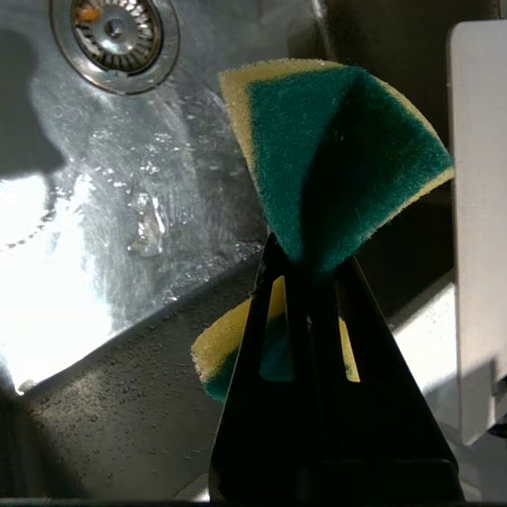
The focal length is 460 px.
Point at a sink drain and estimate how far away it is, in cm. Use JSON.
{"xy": [115, 34], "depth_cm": 41.4}
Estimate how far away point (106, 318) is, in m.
0.441
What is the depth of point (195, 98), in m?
0.462
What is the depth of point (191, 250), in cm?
48.1
